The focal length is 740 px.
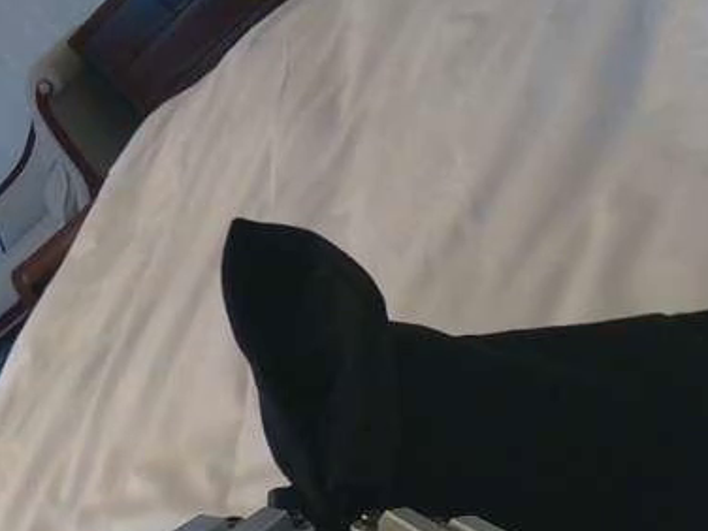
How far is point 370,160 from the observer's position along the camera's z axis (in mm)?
602

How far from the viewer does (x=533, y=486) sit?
8.23 inches

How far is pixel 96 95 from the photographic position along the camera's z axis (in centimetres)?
314.7

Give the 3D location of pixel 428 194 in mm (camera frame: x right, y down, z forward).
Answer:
(48, -45, 496)

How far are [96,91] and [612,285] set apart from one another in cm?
315.6

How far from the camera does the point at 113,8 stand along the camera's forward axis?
9.410 ft

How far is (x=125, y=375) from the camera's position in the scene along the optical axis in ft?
2.082

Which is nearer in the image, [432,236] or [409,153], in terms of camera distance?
[432,236]

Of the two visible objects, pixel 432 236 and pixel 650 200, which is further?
pixel 432 236

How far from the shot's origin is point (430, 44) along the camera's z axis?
707mm

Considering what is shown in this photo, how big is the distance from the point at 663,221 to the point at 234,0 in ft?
9.081

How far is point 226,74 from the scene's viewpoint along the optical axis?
50.15 inches

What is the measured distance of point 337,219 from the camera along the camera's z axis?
56.5 centimetres

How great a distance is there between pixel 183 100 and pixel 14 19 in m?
2.321

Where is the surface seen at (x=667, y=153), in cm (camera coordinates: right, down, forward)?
(15.5, -5.5, 38.8)

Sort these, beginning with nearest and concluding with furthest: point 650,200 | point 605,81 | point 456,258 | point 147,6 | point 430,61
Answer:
point 650,200
point 456,258
point 605,81
point 430,61
point 147,6

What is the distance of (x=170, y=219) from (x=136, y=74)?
7.645ft

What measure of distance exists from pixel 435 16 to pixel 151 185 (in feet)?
1.982

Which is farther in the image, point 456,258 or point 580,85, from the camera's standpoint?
point 580,85

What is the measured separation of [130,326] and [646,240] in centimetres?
50.6

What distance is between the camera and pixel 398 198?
523 mm

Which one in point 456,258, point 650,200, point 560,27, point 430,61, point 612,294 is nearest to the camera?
point 612,294

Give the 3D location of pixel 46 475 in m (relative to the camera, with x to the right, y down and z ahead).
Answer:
(-0.262, 0.179, 0.596)
